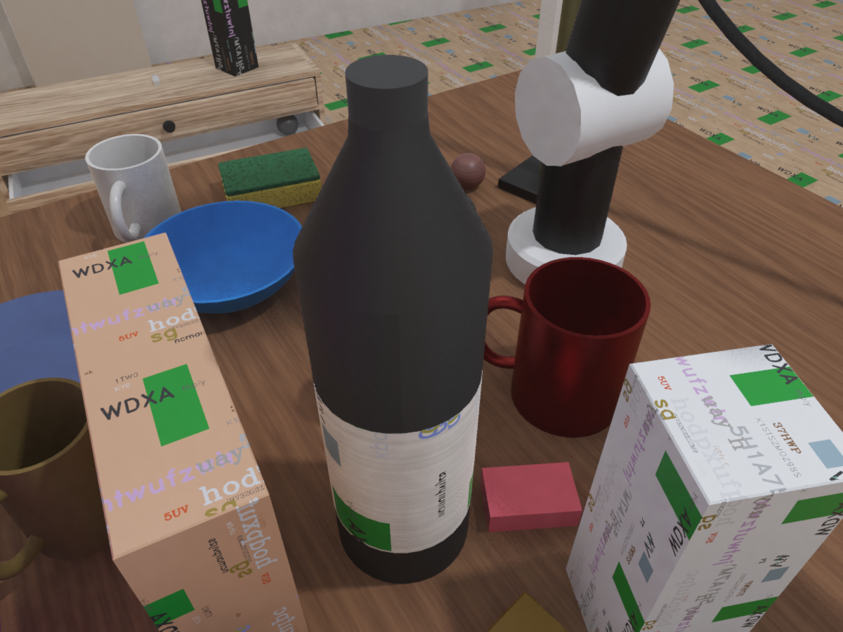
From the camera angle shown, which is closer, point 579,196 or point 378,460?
point 378,460

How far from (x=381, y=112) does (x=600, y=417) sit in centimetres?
33.0

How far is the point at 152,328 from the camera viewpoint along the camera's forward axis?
34.3 centimetres

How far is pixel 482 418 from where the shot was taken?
0.516 meters

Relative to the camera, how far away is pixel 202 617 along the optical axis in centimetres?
30.6

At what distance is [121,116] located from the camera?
146.8cm

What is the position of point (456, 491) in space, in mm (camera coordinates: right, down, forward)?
(20, 98, 372)

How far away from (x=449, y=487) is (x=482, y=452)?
0.439ft

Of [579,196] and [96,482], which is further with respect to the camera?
[579,196]

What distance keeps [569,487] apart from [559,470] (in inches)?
0.58

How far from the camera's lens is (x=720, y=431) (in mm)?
266

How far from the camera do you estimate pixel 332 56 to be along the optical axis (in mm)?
2794

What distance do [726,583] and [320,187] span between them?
0.560 meters

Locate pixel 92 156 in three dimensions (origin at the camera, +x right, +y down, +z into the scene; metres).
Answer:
(-0.323, -0.156, 0.651)

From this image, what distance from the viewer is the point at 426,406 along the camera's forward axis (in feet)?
0.997

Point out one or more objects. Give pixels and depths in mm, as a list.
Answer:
- bottle (395,328): 266 mm
- mug (567,363): 450 mm

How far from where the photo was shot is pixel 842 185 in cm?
205.2

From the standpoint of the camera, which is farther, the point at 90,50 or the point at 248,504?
the point at 90,50
